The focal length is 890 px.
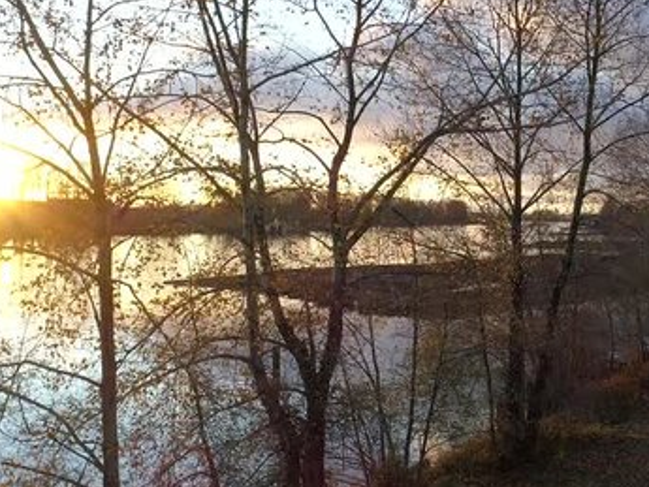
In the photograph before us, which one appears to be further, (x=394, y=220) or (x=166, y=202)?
(x=394, y=220)

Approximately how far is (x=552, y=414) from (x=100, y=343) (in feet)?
55.9

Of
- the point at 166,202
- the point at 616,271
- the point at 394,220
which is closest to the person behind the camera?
the point at 166,202

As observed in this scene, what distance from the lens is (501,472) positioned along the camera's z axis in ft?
76.1

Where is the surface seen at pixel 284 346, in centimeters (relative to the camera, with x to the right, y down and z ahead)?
(-63, 171, 1505)

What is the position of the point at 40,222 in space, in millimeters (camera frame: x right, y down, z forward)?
(-4255, -329, 14161)

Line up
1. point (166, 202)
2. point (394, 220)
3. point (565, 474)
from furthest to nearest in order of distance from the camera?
point (565, 474) → point (394, 220) → point (166, 202)

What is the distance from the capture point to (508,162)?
72.6 feet

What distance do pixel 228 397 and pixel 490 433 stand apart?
11216 mm

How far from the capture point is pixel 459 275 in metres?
19.7

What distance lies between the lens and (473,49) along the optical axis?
2087 cm

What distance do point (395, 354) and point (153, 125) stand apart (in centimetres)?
1422

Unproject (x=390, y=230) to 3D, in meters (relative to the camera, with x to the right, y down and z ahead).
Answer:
(1.38, -0.27, 18.48)

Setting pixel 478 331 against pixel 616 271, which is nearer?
pixel 478 331

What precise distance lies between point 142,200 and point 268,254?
7.63ft

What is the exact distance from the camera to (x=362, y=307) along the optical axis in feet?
59.8

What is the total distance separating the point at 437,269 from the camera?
1957 centimetres

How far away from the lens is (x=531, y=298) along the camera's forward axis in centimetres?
2329

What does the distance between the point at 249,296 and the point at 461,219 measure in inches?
320

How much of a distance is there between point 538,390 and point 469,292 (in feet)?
15.1

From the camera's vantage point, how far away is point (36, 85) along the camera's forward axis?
13604mm

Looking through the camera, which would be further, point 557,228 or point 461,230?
point 557,228

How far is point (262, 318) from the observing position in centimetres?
1594
